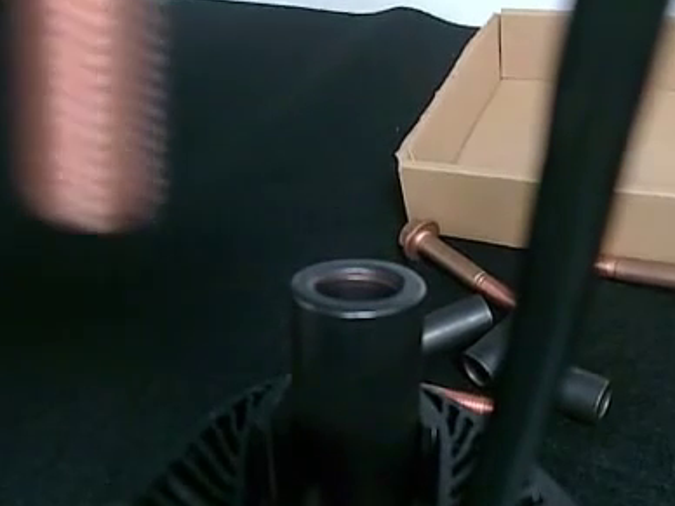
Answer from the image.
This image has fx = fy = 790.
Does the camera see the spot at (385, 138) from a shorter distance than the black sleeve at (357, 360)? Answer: No.
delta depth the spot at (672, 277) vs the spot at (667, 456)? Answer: 48 mm.
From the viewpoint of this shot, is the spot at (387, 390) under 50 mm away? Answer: No.
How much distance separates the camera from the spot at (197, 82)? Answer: 505 mm.
